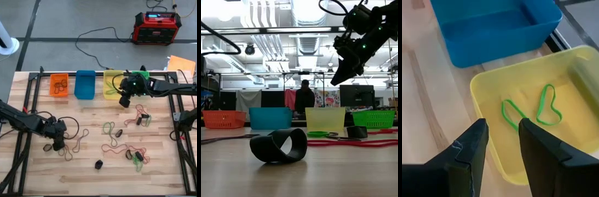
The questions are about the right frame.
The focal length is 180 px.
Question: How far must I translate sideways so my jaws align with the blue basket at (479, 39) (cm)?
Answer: About 2 centimetres left, I think.

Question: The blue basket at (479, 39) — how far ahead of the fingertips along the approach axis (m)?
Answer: Roughly 0.15 metres.

